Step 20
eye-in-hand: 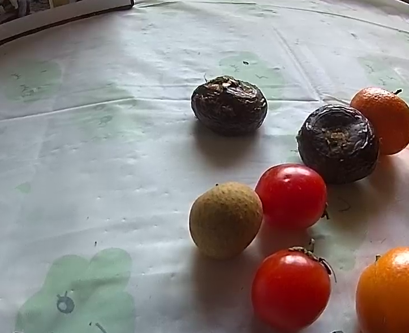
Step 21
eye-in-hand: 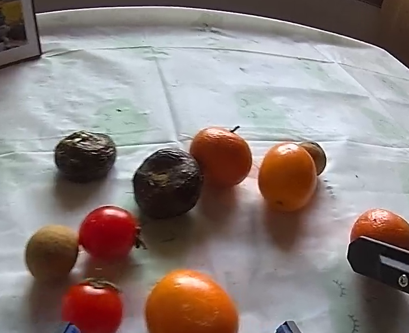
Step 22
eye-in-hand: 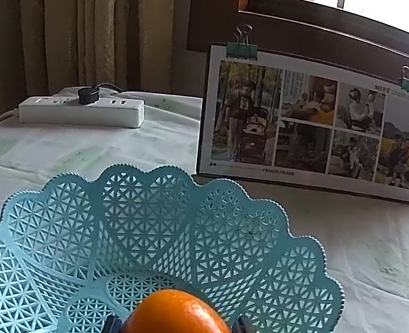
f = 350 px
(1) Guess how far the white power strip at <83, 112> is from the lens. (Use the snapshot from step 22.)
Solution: 18.4 inches
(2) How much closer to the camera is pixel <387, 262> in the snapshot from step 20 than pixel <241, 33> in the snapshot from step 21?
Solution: 13.7 inches
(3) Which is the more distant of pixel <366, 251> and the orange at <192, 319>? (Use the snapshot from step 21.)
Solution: pixel <366, 251>
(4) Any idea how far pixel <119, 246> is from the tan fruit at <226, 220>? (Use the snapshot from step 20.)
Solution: 1.5 inches
